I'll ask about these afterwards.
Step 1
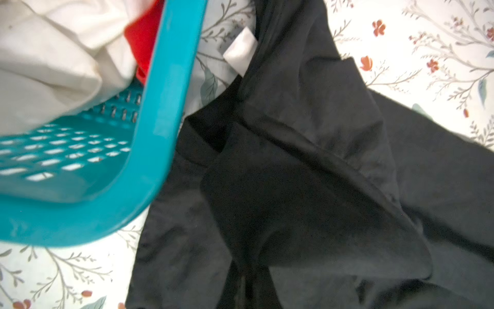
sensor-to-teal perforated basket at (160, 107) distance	61 millimeters
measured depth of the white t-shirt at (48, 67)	118 millimeters
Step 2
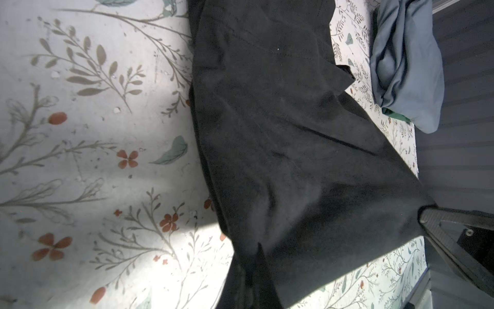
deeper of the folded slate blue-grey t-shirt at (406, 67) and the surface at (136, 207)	the folded slate blue-grey t-shirt at (406, 67)
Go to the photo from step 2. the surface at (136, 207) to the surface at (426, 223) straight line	245 millimeters
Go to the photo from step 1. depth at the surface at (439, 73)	193 millimeters
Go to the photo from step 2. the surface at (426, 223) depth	160 millimeters
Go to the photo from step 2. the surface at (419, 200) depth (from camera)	164 millimeters
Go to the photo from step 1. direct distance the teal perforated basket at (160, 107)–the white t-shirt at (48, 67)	126 millimeters
